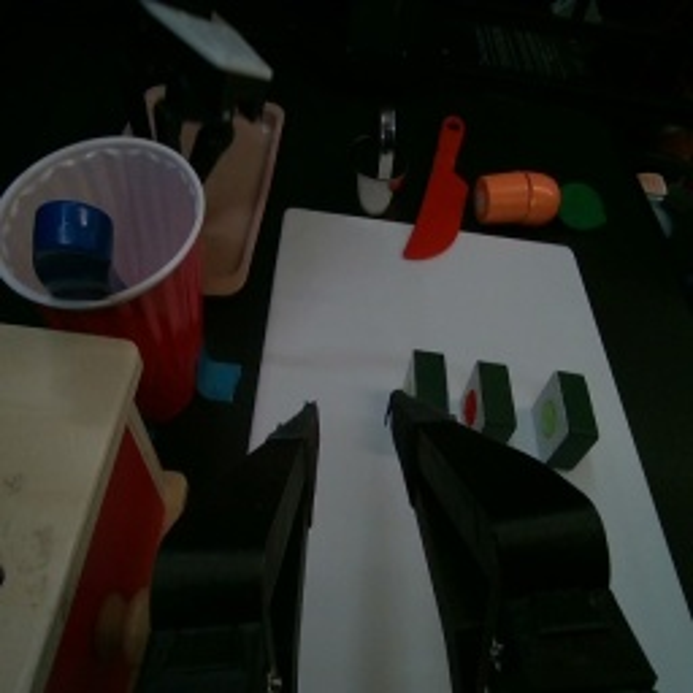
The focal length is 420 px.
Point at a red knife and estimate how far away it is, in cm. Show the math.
Location: (434, 190)
Opposite edges: (426, 186), (467, 198)
Size in the image = sqrt((467 - 426)**2 + (198 - 186)**2) = 43 px
Real size ~ 4.1 cm
Distance from the camera = focal length * real size / size in the image = 420 * 4.1 / 43 = 40.0 cm
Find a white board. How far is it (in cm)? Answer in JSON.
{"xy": [407, 299], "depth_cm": 33.8}
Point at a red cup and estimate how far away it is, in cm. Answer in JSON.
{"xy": [158, 337], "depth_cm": 21.2}
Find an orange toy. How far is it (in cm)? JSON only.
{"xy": [515, 193], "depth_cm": 37.2}
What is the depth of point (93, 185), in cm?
23.2
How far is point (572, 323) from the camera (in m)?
0.340
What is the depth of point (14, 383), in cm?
15.8
